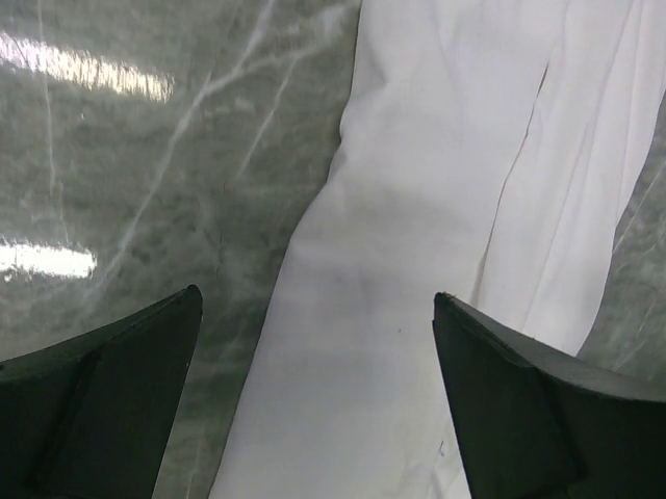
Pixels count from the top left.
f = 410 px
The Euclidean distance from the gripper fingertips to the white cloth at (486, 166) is 6 in.
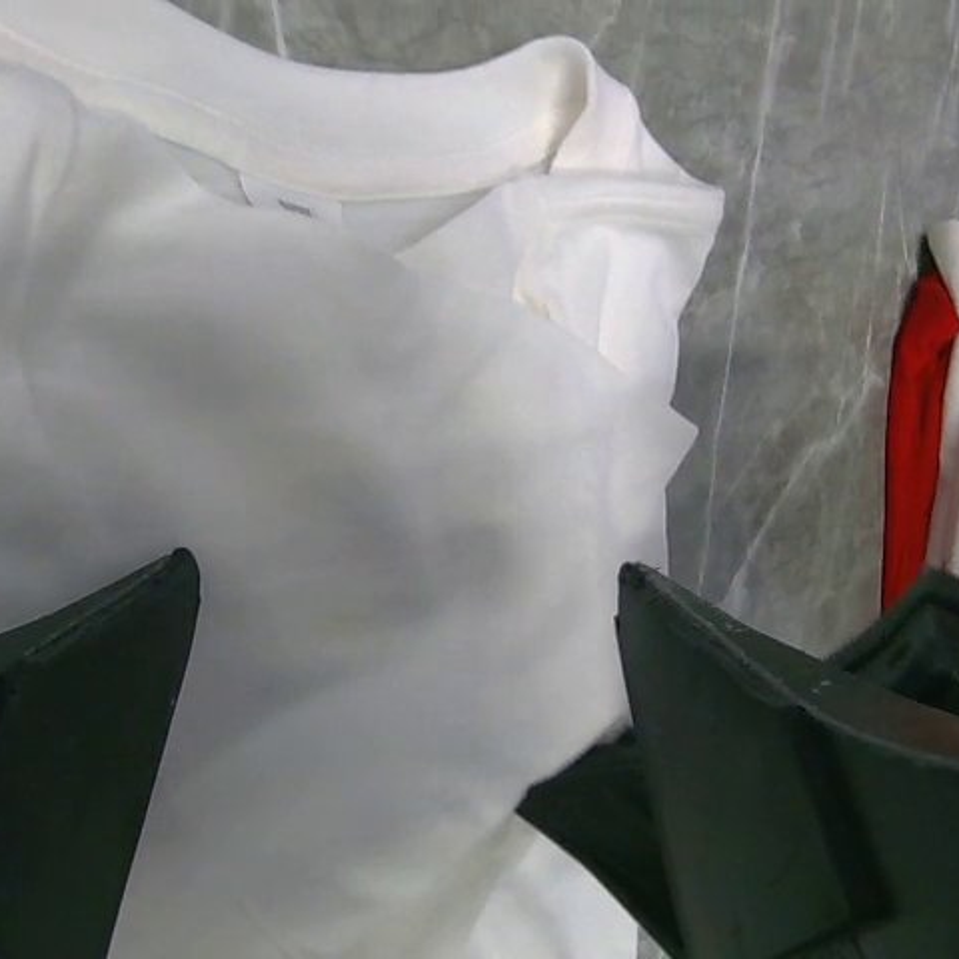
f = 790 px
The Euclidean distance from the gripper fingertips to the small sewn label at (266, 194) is 3 in.
